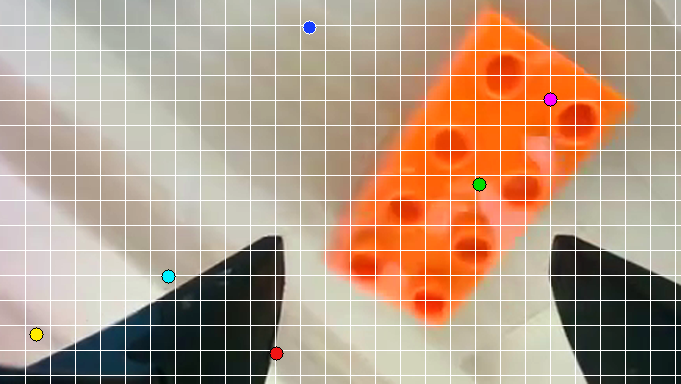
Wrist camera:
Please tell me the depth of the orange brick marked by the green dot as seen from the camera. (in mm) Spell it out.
one hundred millimetres
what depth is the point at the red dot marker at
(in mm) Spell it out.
eighty-seven millimetres
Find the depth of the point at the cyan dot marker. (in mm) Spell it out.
one hundred forty-nine millimetres
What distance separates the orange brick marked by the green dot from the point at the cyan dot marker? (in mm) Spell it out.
ninety-four millimetres
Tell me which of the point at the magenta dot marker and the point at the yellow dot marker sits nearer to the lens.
the point at the magenta dot marker
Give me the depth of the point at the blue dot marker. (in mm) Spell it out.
one hundred twelve millimetres
